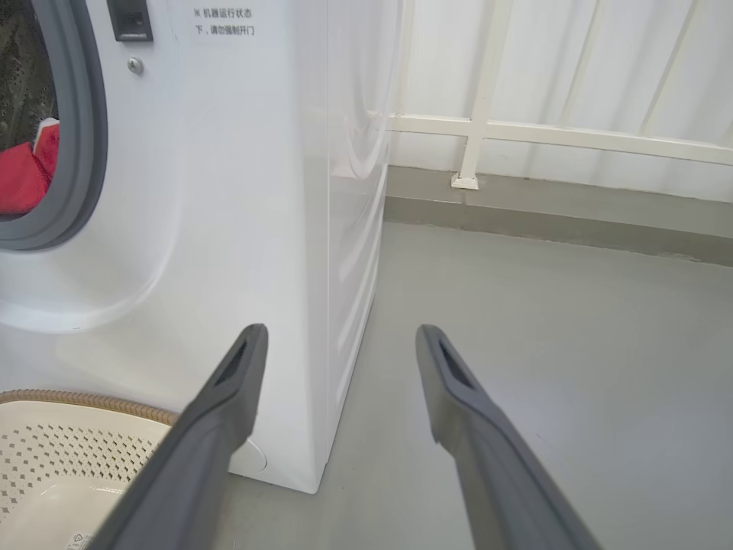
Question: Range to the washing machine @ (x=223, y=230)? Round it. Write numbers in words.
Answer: Twenty-three centimetres.

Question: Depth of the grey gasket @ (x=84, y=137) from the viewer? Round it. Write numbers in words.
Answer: Twenty-three centimetres.

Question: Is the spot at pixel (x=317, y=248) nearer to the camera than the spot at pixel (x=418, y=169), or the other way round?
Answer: The spot at pixel (x=317, y=248).

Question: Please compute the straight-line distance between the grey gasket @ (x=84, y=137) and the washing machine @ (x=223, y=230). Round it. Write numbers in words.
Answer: Eleven centimetres.

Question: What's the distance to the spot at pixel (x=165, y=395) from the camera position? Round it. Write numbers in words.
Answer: Thirty-five centimetres.

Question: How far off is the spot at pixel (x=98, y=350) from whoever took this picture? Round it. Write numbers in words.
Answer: Thirty-three centimetres.

